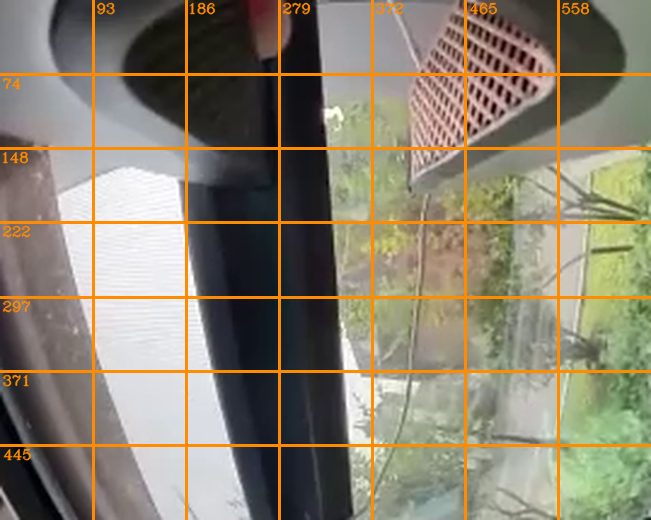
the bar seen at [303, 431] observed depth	0.107 m.
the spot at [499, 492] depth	0.347 m.
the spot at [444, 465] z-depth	0.342 m.
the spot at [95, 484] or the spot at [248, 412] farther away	The spot at [95, 484].
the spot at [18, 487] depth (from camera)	0.244 m.
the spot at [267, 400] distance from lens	0.107 m.
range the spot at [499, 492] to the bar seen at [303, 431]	0.387 m.
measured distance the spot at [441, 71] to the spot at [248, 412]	0.115 m.
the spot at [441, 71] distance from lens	0.099 m.
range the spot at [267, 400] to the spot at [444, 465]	0.329 m.
